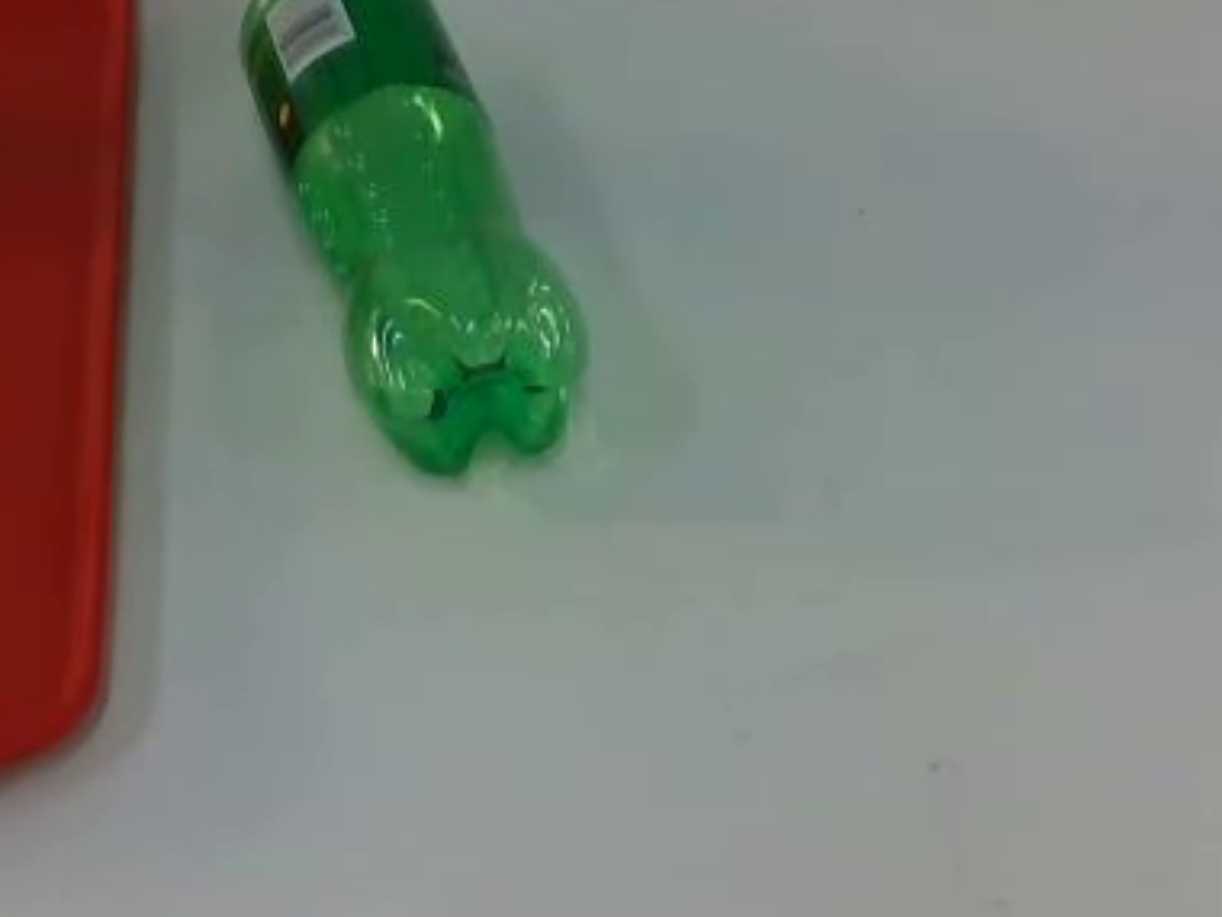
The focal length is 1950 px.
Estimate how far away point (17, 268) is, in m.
0.574
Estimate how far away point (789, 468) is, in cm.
51.5
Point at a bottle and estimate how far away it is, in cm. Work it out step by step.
Position in the image: (461, 329)
Endpoints: (301, 211), (487, 123)
Apparent size = √((487 - 301)² + (211 - 123)²) = 206 px
Physical size ≈ 5.6 cm
Distance from the camera = focal length · physical size / apparent size = 1950 · 5.6 / 206 = 53.0 cm
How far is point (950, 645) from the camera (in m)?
0.476
